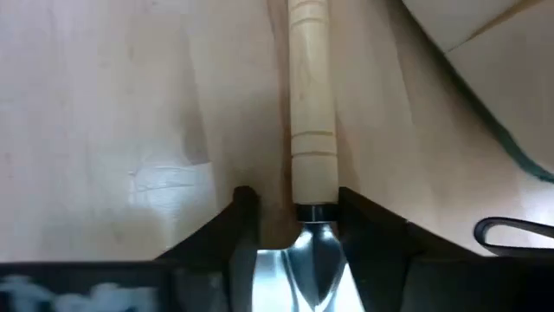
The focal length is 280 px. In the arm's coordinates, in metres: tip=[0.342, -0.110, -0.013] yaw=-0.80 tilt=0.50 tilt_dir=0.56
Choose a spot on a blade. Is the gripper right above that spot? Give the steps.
Blade: pixel (299, 276)
Going straight down, the gripper lands at: (302, 201)
Offset right in the image ≈ -0.003 m
Offset up in the image ≈ -0.025 m
Image right, in the arm's axes = (cos(yaw), sin(yaw)) = (cos(-0.80), sin(-0.80)) = (0.697, -0.717)
Image up, in the arm's axes = (-sin(yaw), cos(yaw)) = (0.717, 0.697)
Move = offset right × image right + offset up × image up = -0.003 × (0.697, -0.717) + (-0.025) × (0.717, 0.697) = (-0.020, -0.015) m
Target = tip + move = (0.342, -0.110) + (-0.020, -0.015) = (0.322, -0.125) m
Length of the move = √((-0.020)² + (-0.015)²) = 0.025 m
Lined up (within 0.02 m)? 0.025 ≥ 0.02, so no
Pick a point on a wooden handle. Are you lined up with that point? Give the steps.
Wooden handle: pixel (313, 187)
Going straight down, the gripper lands at: (302, 201)
Offset right in the image ≈ 0.000 m
Offset up in the image ≈ 0.006 m
Image right, in the arm's axes = (cos(yaw), sin(yaw)) = (cos(-0.80), sin(-0.80)) = (0.697, -0.717)
Image up, in the arm's axes = (-sin(yaw), cos(yaw)) = (0.717, 0.697)
Move = offset right × image right + offset up × image up = 0.000 × (0.697, -0.717) + 0.006 × (0.717, 0.697) = (0.004, 0.004) m
Target = tip + move = (0.342, -0.110) + (0.004, 0.004) = (0.346, -0.106) m
Length of the move = √(0.004² + 0.004²) = 0.006 m
Lined up (within 0.02 m)? 0.006 < 0.02, so yes
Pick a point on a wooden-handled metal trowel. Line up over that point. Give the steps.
Wooden-handled metal trowel: pixel (312, 130)
Going straight down, the gripper lands at: (302, 201)
Offset right in the image ≈ -0.001 m
Offset up in the image ≈ 0.025 m
Image right, in the arm's axes = (cos(yaw), sin(yaw)) = (cos(-0.80), sin(-0.80)) = (0.697, -0.717)
Image up, in the arm's axes = (-sin(yaw), cos(yaw)) = (0.717, 0.697)
Move = offset right × image right + offset up × image up = -0.001 × (0.697, -0.717) + 0.025 × (0.717, 0.697) = (0.017, 0.018) m
Target = tip + move = (0.342, -0.110) + (0.017, 0.018) = (0.359, -0.092) m
Length of the move = √(0.017² + 0.018²) = 0.025 m
Lined up already (within 0.02 m)? 0.025 ≥ 0.02, so no
